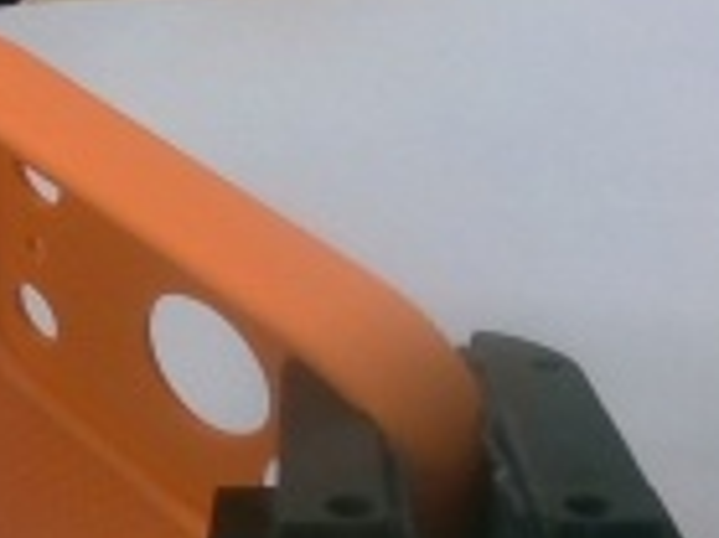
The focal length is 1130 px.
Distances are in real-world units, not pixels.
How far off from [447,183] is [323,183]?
0.047 metres

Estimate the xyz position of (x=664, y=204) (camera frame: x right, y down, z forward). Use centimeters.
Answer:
(8.6, -1.8, 32.5)

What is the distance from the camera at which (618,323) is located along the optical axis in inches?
11.78

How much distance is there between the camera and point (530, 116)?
376 mm

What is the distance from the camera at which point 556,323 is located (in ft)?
1.009

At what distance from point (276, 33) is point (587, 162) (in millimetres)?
176

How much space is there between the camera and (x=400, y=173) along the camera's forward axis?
14.92 inches

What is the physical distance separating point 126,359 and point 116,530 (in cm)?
3.0

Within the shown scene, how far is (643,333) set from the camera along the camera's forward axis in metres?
0.294

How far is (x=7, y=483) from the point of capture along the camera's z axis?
0.475 feet

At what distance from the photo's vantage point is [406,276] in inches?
13.48

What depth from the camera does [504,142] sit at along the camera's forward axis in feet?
1.215

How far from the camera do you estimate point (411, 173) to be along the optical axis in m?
0.377

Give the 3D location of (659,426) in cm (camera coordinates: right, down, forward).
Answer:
(7.2, 3.8, 27.2)

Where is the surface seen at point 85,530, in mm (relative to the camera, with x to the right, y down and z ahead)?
(-34, 33, 137)
